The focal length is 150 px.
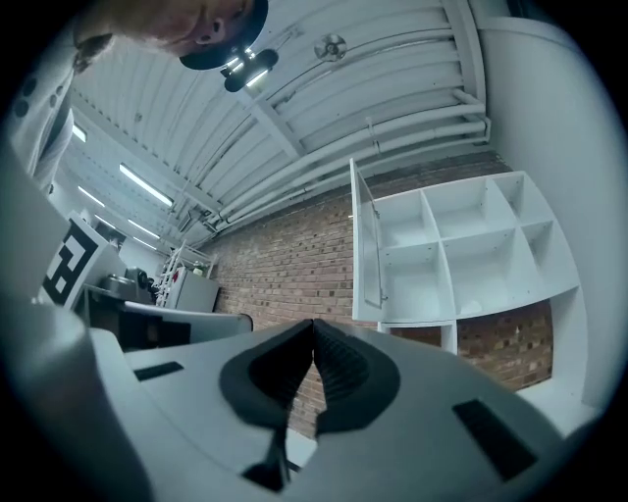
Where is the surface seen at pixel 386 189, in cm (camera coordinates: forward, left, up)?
(110.5, -59.3, 49.7)

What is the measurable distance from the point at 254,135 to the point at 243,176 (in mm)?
659

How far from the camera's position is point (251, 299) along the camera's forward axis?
1387mm

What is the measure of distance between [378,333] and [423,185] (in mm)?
1274

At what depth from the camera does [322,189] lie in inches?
59.88

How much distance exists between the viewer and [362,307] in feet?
1.11

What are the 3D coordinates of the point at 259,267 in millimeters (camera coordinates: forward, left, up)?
(1547, 594, -189)

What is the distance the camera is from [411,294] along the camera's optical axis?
2.141 ft

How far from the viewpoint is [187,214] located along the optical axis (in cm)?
231.7

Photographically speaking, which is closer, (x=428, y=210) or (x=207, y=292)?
(x=428, y=210)

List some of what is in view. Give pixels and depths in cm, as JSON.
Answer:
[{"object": "door", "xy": [365, 246], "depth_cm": 44.4}]

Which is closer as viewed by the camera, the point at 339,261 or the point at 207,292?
the point at 339,261

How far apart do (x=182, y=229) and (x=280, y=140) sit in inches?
127.43

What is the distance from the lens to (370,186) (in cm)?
121.0

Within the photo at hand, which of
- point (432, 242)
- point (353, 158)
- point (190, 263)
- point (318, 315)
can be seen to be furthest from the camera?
point (190, 263)

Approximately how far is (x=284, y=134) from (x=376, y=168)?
2.916 feet

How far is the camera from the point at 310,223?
1.41m

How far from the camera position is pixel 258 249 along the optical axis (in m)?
1.71
